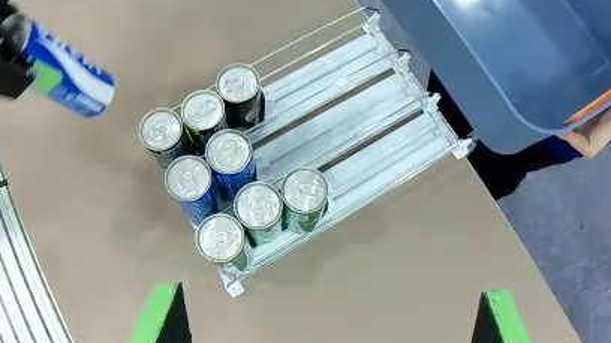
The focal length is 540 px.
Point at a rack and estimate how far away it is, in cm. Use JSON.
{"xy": [351, 114], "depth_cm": 75.4}
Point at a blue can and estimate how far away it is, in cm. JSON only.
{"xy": [189, 177], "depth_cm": 57.2}
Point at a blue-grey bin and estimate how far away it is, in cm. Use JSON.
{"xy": [518, 9], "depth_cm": 56.2}
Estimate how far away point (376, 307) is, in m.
0.68
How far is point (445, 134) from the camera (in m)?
0.75
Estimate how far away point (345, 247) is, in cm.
70.0
